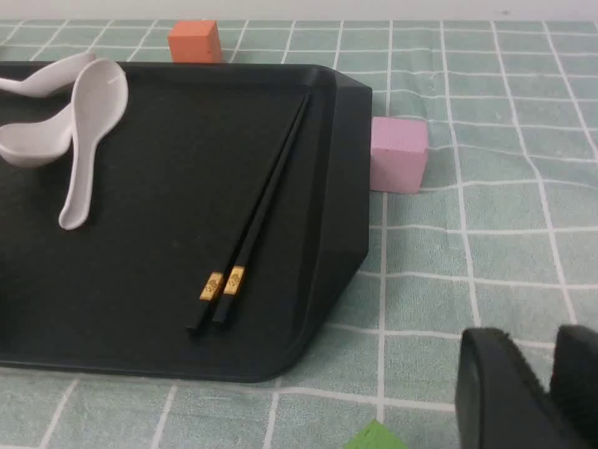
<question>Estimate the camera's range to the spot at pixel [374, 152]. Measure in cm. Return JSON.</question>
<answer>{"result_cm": 34.7}</answer>
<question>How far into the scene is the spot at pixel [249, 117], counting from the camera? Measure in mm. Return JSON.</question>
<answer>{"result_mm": 435}</answer>
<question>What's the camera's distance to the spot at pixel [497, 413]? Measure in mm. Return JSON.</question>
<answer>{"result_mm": 86}</answer>
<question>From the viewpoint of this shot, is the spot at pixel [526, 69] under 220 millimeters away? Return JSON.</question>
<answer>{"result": false}</answer>
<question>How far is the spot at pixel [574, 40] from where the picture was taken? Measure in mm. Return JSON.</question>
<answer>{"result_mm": 503}</answer>
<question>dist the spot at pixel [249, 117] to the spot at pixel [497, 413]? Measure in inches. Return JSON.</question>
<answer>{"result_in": 14.7}</answer>
